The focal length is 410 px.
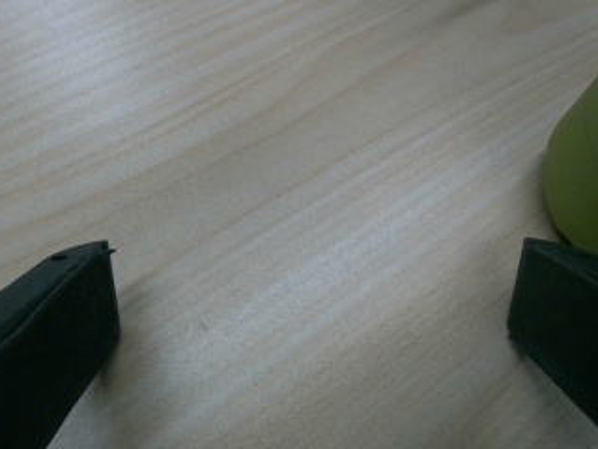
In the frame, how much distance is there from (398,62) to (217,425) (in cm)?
12.5

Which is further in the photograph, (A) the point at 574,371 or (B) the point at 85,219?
(B) the point at 85,219

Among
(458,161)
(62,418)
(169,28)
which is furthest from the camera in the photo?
(169,28)

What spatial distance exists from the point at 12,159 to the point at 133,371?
75 millimetres

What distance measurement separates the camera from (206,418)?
87 mm

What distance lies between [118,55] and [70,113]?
0.094 feet

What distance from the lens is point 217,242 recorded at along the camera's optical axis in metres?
0.107

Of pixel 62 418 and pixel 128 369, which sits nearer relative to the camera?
pixel 62 418

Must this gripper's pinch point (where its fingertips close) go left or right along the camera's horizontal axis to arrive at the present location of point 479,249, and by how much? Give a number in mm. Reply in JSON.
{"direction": "right", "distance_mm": 43}

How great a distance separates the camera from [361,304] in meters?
0.101

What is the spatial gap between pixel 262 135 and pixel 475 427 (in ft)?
0.307

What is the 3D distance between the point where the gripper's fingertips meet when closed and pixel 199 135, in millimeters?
50

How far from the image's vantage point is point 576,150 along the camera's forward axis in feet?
0.326

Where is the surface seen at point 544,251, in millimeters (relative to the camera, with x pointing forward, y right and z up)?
(78, 46, -5)

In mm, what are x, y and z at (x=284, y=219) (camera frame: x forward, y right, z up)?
(111, -4, 1)

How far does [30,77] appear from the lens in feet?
0.432

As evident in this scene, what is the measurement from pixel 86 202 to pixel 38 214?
13 millimetres

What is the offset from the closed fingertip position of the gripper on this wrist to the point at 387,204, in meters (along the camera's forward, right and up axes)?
(0.001, 0.020, 0.013)

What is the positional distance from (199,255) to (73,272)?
0.129 ft

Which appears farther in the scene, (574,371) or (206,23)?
(206,23)

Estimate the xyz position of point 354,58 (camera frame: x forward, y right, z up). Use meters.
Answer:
(0.141, 0.019, 0.057)

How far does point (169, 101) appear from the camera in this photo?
129mm

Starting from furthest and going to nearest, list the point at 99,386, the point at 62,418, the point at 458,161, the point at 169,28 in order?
the point at 169,28, the point at 458,161, the point at 99,386, the point at 62,418

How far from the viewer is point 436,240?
0.362ft

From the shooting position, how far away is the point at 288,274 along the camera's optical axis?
0.341 feet

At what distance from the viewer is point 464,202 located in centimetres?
11.6

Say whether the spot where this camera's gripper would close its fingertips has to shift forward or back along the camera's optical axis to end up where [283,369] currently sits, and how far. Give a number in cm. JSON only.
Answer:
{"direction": "back", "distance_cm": 2.1}
